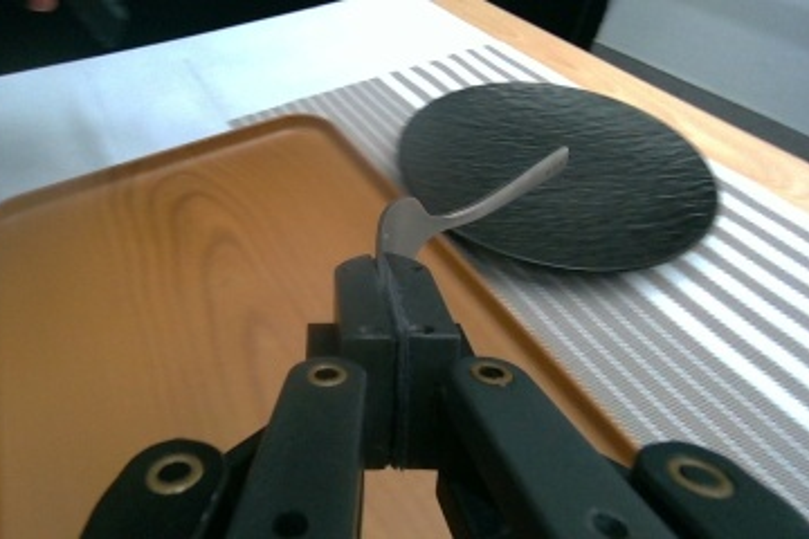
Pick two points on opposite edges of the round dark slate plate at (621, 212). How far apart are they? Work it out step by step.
True size ≈ 20.8 cm
Edge pixels: (401, 145), (714, 208)
Apparent size = √((714 − 401)² + (208 − 145)²) = 319 px
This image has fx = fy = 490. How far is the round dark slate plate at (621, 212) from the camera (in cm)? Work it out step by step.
Distance from the camera = focal length × true size ÷ apparent size = 490 × 20.8 ÷ 319 = 31.9 cm
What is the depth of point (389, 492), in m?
0.213
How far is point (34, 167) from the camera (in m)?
0.380
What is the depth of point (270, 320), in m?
0.276
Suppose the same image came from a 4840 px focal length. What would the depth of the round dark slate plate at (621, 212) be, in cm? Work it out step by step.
Distance from the camera = focal length × true size ÷ apparent size = 4840 × 20.8 ÷ 319 = 315.6 cm
